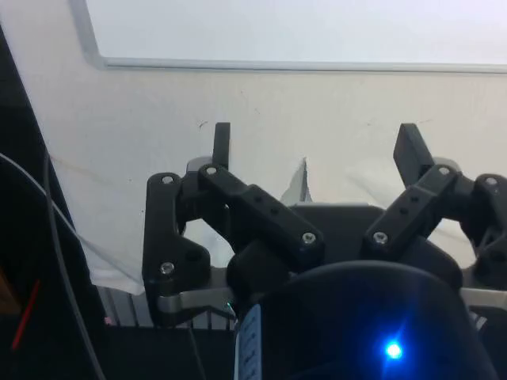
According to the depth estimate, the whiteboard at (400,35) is 55 cm from the camera.
